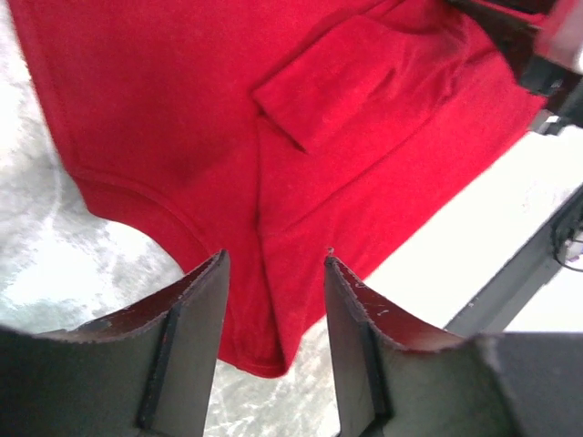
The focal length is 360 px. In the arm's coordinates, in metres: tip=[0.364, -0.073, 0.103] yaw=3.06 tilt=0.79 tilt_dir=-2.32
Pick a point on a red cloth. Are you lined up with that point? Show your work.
Red cloth: at (276, 132)
Where the gripper would land if lowered straight down: (205, 213)
Offset right in the image ≈ 0.051 m
Offset up in the image ≈ 0.049 m
Image right, in the arm's axes = (cos(yaw), sin(yaw)) = (cos(3.06), sin(3.06)) = (-0.997, 0.082)
Image up, in the arm's axes = (-sin(yaw), cos(yaw)) = (-0.082, -0.997)
Move = offset right × image right + offset up × image up = 0.051 × (-0.997, 0.082) + 0.049 × (-0.082, -0.997) = (-0.055, -0.045) m
New position = tip + move = (0.364, -0.073) + (-0.055, -0.045) = (0.309, -0.118) m
Distance to move = √((-0.055)² + (-0.045)²) = 0.071 m
Lined up (within 0.02 m)? 0.071 ≥ 0.02, so no
